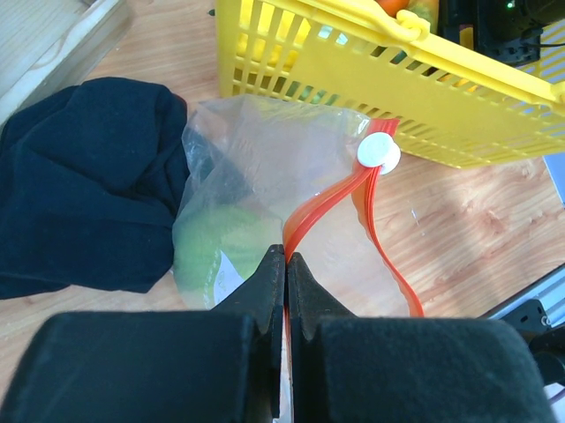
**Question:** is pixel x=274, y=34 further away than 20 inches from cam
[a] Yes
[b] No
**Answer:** b

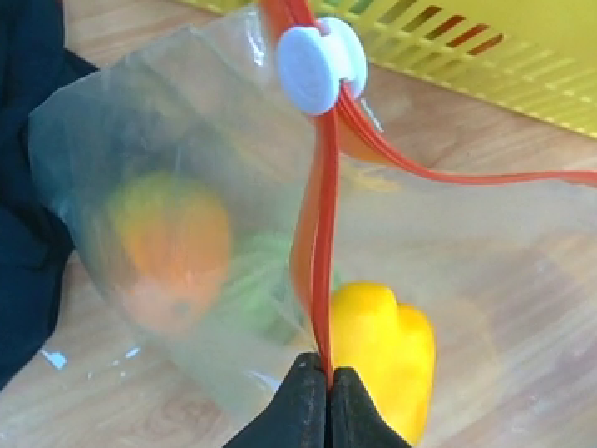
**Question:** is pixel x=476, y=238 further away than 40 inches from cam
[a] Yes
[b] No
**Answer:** b

